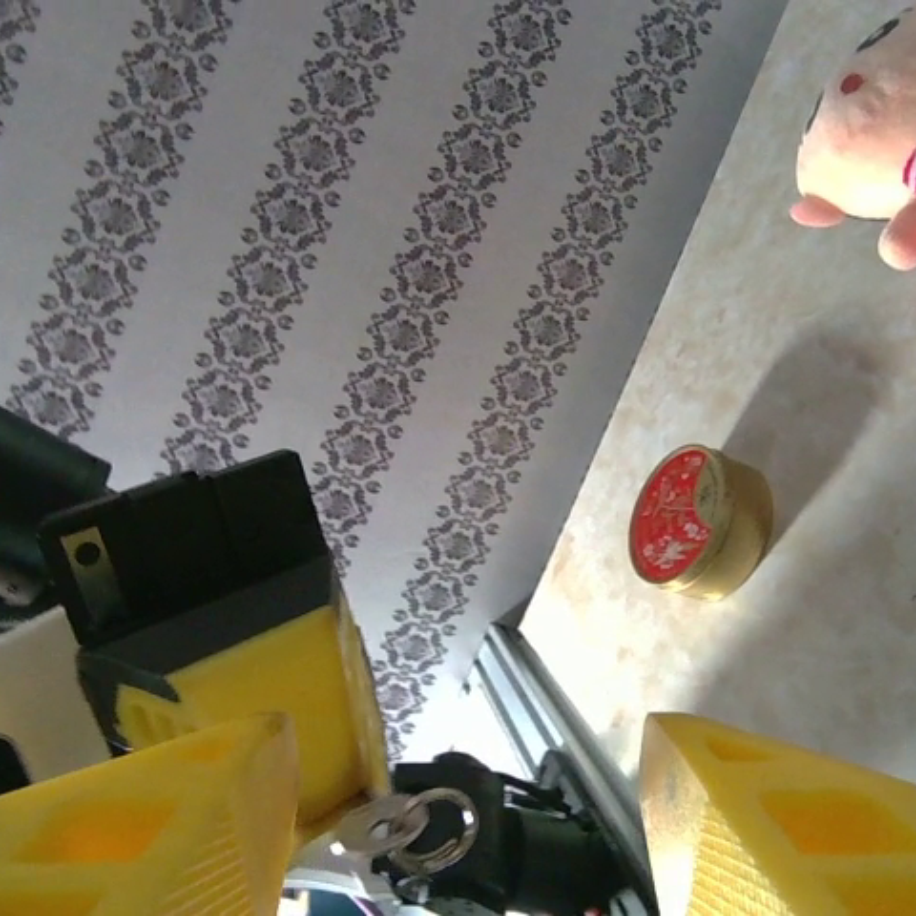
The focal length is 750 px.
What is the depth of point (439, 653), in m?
0.801
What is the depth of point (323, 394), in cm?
71.8
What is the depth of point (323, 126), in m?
0.666
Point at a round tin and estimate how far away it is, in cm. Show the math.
Position in the image: (703, 510)
Edge pixels: (677, 590), (725, 457)
Apparent span = √((725 − 677)² + (590 − 457)²) = 141 px
Physical span ≈ 8.9 cm
Depth = focal length × physical span / apparent span = 750 × 8.9 / 141 = 47.3 cm
